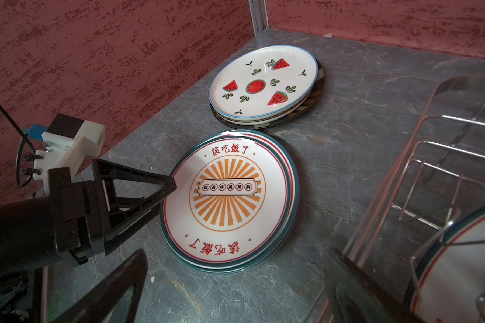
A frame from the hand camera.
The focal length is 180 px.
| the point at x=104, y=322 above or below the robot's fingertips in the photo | below |
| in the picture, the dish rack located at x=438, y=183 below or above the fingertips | above |
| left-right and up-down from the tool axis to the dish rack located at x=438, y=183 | right by 23.5 centimeters / down by 3.0 centimeters |
